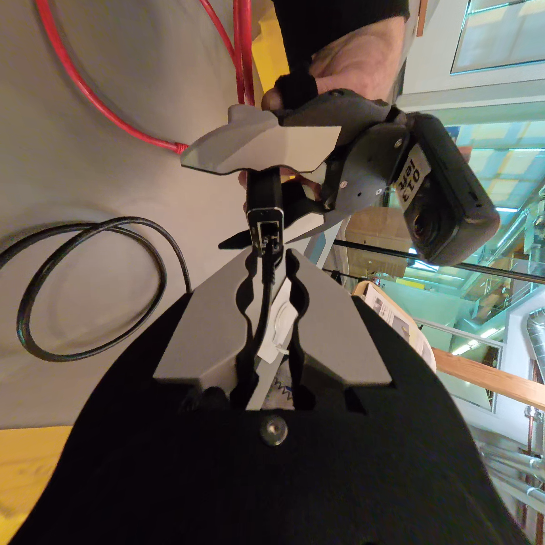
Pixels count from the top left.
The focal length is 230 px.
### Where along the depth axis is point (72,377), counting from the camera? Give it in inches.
It's 8.6in away.

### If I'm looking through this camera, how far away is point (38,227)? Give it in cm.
That's 17.3cm.

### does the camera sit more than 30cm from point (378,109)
No

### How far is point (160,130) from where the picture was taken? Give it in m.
Estimated at 0.230m.

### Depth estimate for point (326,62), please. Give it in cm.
17.5cm or so.

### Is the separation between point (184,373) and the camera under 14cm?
Yes

